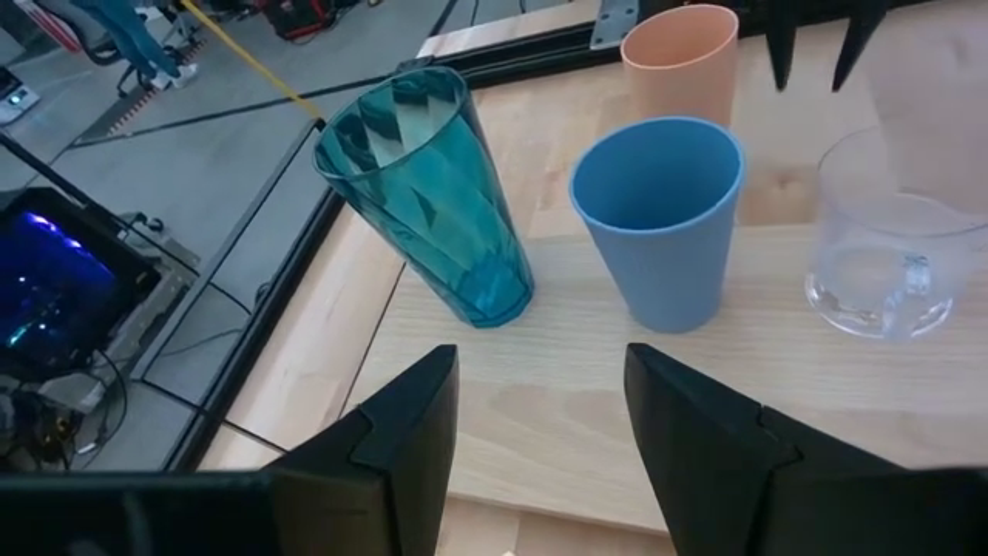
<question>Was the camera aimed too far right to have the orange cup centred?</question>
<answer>No.</answer>
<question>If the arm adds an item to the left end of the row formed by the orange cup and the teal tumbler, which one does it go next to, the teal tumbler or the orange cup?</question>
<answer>The teal tumbler.</answer>
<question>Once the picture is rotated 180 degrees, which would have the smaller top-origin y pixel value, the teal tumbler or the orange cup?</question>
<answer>The teal tumbler.</answer>
